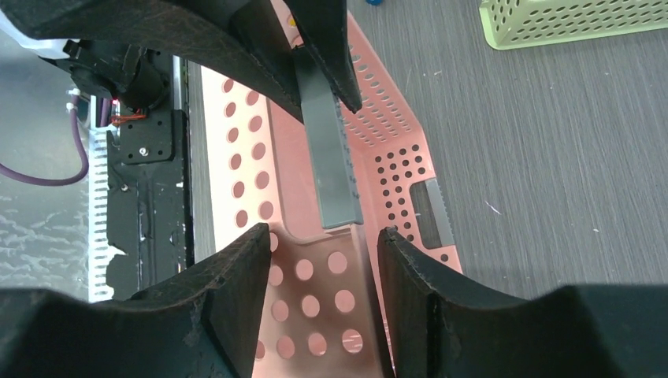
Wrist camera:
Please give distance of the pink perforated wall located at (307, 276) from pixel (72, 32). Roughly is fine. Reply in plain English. Going straight from the pink perforated wall located at (307, 276) to pixel (72, 32) covers 11 centimetres.
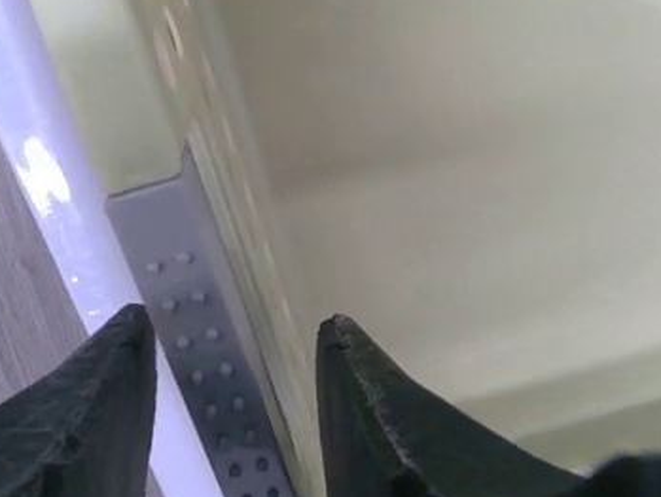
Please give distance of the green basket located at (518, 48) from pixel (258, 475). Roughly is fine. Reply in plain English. Going straight from the green basket located at (518, 48) to pixel (258, 475) covers 16 centimetres.
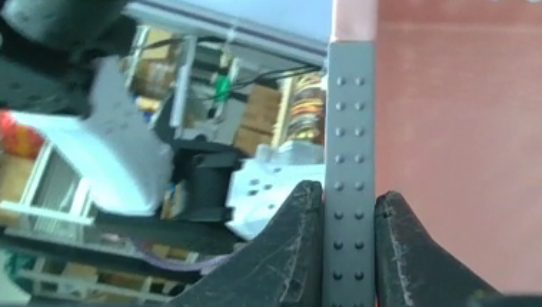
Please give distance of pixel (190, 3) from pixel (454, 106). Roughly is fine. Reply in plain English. Going straight from pixel (190, 3) to pixel (454, 106) covers 68 centimetres.
